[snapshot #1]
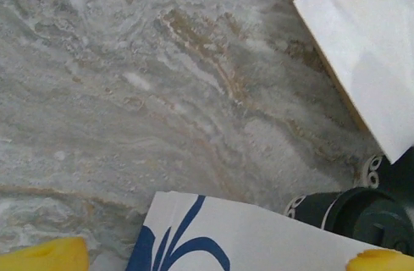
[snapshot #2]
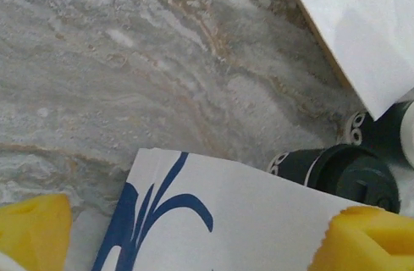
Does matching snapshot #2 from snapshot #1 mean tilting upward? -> No.
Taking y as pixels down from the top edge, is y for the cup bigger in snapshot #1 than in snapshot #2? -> Yes.
